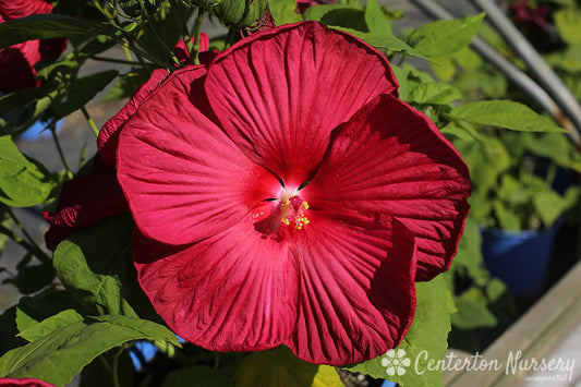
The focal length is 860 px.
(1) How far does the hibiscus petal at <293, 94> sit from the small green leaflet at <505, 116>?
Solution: Approximately 19.7cm
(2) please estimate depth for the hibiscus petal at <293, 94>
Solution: Approximately 50.3cm
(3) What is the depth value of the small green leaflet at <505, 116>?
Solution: Approximately 62.5cm
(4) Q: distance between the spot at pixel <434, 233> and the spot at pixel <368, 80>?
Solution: Approximately 9.8cm
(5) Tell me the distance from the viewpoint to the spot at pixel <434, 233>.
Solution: Approximately 50.8cm
